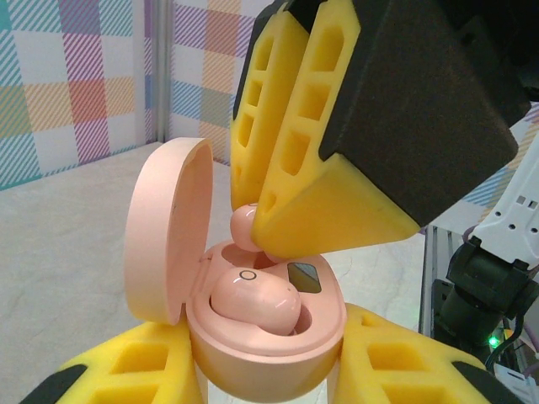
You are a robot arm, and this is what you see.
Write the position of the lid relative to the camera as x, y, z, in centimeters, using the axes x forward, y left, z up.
(5.8, 1.6, 0.1)

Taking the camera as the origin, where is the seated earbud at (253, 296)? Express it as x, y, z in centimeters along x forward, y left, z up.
(7.2, 0.2, -2.0)

